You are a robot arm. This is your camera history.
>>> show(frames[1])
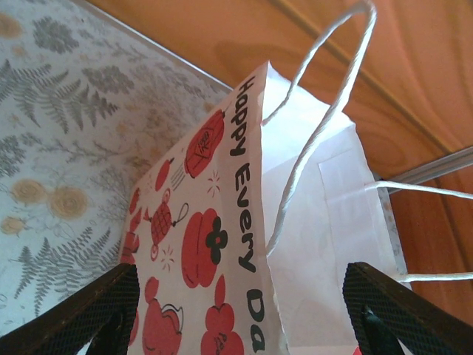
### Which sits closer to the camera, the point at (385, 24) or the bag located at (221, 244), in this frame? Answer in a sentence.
Between the point at (385, 24) and the bag located at (221, 244), the one that comes first in depth is the bag located at (221, 244).

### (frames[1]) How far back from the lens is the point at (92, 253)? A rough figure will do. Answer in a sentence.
From where the picture was taken, the point at (92, 253) is about 13 inches away.

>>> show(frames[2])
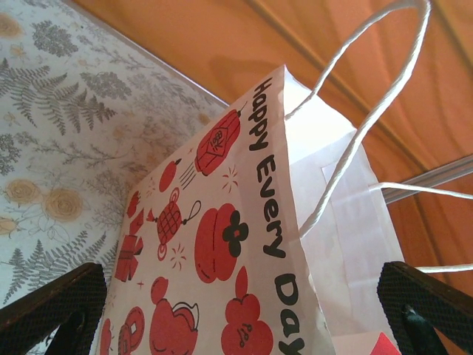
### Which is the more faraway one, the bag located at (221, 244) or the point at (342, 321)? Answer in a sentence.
Given the bag located at (221, 244) and the point at (342, 321), the farther one from the lens is the point at (342, 321).

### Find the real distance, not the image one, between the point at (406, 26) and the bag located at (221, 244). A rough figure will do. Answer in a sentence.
A string stretched from the point at (406, 26) to the bag located at (221, 244) would measure 22 inches.

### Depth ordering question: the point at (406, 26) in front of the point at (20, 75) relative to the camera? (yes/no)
No.

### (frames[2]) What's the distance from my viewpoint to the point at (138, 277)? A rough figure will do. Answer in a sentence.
The camera sees the point at (138, 277) at a depth of 10 inches.

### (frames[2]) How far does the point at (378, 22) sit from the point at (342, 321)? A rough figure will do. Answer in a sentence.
The distance of the point at (342, 321) from the point at (378, 22) is about 20 inches.

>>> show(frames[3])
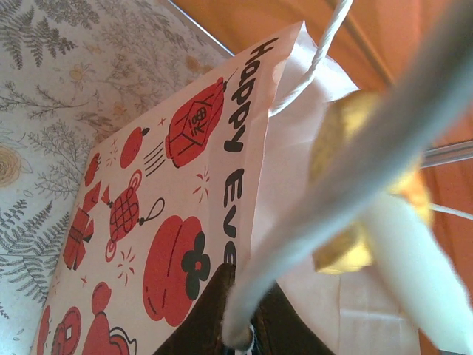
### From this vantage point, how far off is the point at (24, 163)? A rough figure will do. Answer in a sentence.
The point at (24, 163) is at a depth of 11 inches.

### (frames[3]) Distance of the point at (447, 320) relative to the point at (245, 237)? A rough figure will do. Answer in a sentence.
The real-world distance between the point at (245, 237) and the point at (447, 320) is approximately 4 inches.

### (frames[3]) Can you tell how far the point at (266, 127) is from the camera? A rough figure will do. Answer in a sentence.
The photo places the point at (266, 127) at a depth of 4 inches.

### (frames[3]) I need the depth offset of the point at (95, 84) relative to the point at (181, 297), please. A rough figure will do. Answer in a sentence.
The depth of the point at (95, 84) exceeds that of the point at (181, 297) by 8 inches.

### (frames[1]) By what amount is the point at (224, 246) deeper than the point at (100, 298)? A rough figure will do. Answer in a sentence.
Measured from the camera, the point at (224, 246) sits behind the point at (100, 298) by 4 inches.

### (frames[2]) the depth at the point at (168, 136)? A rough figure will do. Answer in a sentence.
The camera is separated from the point at (168, 136) by 19 inches.

